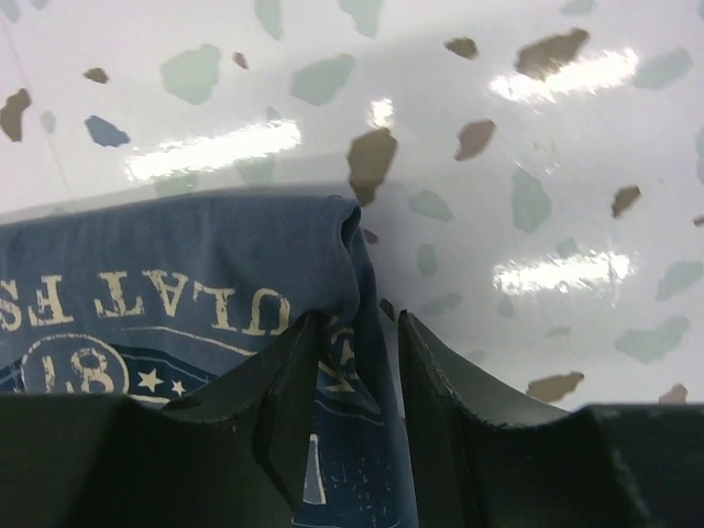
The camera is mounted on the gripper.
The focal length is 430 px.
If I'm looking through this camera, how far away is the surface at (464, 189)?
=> 0.134 meters
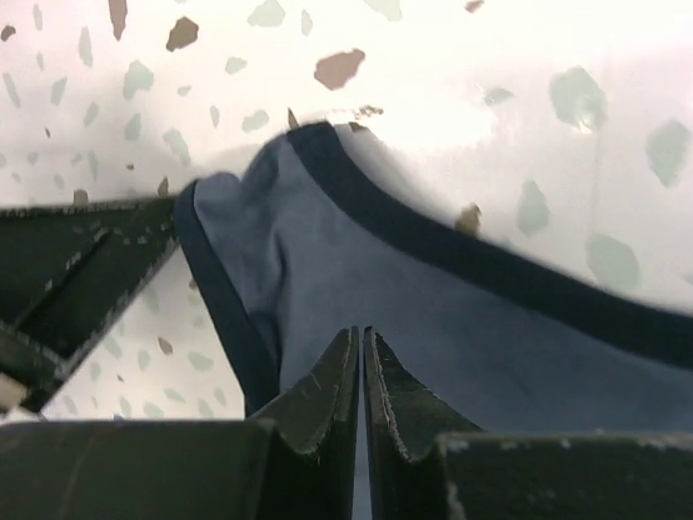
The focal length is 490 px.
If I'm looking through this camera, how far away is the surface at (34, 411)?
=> 0.166 meters
